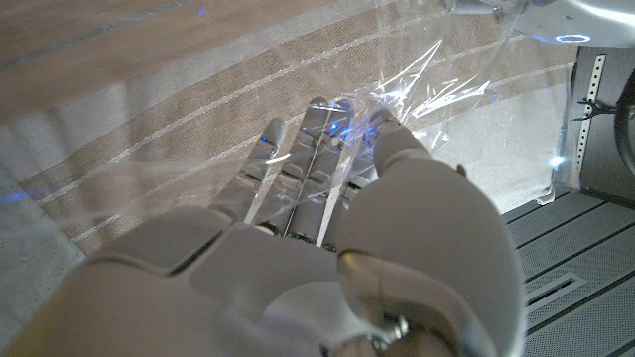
Measured from the camera, the spot at pixel 270,43 is 51.7 cm away.
Of the spot at pixel 550,312 and the spot at pixel 259,68, the one sitting further away is the spot at pixel 550,312.
The range from the camera to the spot at pixel 292,109 is 57.1 cm.
The photo places the spot at pixel 189,50 at a depth of 43.5 cm.
The distance from the camera to the spot at pixel 73,135 is 49.1 cm.
